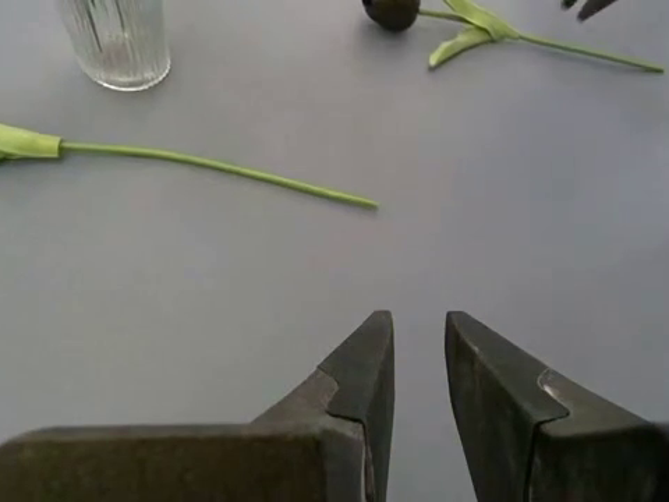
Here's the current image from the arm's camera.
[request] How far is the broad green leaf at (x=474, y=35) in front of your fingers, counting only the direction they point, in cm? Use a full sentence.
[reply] The axial distance from the jaws to the broad green leaf at (x=474, y=35) is 34.2 centimeters.
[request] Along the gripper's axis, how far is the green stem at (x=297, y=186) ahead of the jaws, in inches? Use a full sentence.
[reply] Looking down the gripper's axis, the fingertips are behind the green stem at (x=297, y=186) by 7.3 inches.
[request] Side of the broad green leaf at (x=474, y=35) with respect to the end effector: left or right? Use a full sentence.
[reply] With respect to the fingers, the broad green leaf at (x=474, y=35) is located on the right.
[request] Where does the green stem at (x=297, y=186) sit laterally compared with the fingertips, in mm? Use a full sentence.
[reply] To be in line with the green stem at (x=297, y=186), the fingertips should slide 61 millimeters left.
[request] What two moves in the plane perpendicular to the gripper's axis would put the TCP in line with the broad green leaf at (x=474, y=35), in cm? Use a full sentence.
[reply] In the gripper's frame, pointing the fingers straight at the broad green leaf at (x=474, y=35) calls for a shift of 7.4 centimeters right and 10.3 centimeters up.
